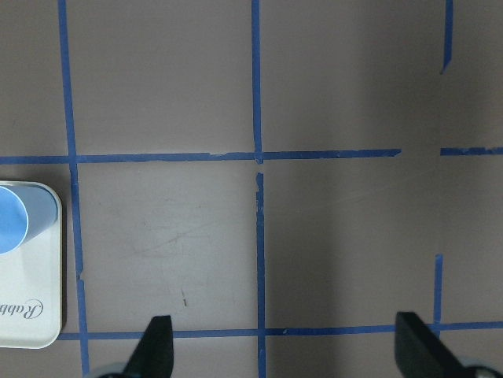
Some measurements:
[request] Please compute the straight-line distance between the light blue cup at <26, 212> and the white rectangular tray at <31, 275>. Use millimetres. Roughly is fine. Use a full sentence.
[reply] The direct distance between the light blue cup at <26, 212> and the white rectangular tray at <31, 275> works out to 138 mm.
